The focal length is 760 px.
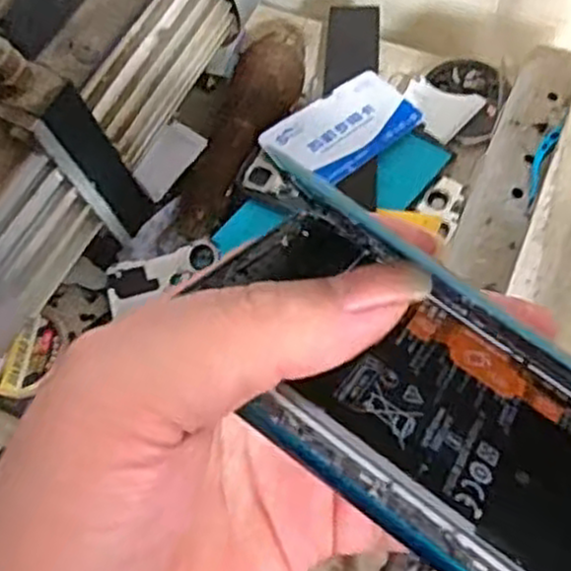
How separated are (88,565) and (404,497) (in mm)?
60

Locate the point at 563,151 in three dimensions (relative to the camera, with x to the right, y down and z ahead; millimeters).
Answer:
(112, -53, 292)

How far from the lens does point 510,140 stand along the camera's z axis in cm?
35.8

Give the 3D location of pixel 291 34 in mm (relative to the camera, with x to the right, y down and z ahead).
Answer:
(3, -157, 457)

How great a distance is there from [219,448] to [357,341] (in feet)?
0.203

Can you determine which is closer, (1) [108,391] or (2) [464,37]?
(1) [108,391]

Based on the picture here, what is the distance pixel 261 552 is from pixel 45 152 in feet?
0.661

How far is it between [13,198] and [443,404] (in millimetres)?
222

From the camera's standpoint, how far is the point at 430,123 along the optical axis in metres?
0.443

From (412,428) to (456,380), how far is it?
24 millimetres

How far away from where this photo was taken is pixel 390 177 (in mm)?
424

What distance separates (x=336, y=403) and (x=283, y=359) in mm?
23

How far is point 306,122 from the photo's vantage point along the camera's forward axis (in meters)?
0.438

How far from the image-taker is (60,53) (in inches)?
13.37

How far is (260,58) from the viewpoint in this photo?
0.446 metres

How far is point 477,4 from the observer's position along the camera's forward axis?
497 millimetres

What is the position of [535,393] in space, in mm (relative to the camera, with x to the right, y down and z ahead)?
(63, 27, 193)

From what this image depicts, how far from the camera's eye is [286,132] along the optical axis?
43.5cm

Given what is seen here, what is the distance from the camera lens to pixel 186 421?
0.488 ft
